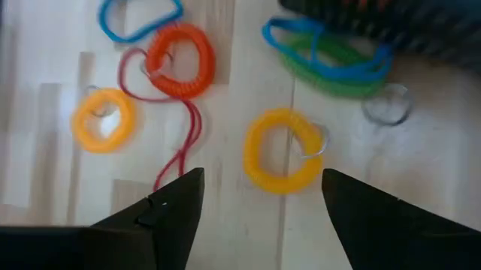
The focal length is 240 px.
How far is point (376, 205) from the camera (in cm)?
6.9
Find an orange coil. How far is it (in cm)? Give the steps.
Location: (183, 90)
Edges: (165, 93), (199, 29)
Size in the image = √((199 - 165)² + (93 - 29)²) = 72 px
Actual size ≈ 5.0 cm
Depth = focal length × actual size / size in the image = 240 × 5.0 / 72 = 16.7 cm
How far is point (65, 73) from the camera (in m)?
0.205
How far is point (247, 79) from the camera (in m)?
0.159
